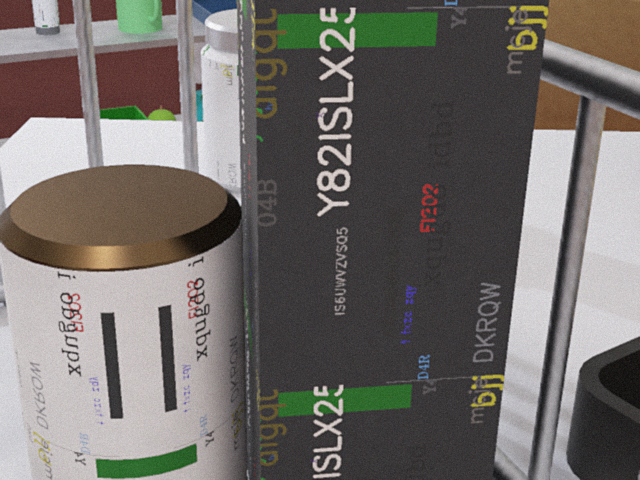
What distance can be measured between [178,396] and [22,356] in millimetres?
44

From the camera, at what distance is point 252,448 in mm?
300

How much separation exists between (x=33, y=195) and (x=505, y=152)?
5.05 inches

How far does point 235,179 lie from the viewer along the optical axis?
22.61 inches

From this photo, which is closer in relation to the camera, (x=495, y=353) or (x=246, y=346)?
(x=495, y=353)

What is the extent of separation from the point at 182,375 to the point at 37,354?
38mm

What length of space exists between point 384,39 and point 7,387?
0.818 ft

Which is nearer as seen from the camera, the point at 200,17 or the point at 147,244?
the point at 147,244

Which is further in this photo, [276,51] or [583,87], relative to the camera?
[583,87]

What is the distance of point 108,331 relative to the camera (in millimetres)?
234

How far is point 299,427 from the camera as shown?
0.840 feet

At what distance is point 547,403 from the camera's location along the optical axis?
0.963ft

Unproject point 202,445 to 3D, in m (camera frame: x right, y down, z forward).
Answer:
(-0.033, 0.057, 0.260)

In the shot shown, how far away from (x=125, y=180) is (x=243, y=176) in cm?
3.6

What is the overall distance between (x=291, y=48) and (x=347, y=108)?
0.020 meters

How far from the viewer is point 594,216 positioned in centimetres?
55.9

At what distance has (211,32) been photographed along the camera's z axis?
551 millimetres

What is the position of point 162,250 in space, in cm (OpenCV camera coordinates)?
(-3.9, 0.3, 23.1)

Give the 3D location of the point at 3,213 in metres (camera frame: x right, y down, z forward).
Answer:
(-0.086, -0.007, 0.252)

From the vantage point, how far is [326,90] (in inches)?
8.53

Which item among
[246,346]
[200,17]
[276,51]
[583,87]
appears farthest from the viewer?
[200,17]

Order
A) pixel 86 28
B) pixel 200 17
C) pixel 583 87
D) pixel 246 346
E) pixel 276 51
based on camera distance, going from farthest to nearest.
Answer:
1. pixel 200 17
2. pixel 86 28
3. pixel 246 346
4. pixel 583 87
5. pixel 276 51

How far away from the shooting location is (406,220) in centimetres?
23.4
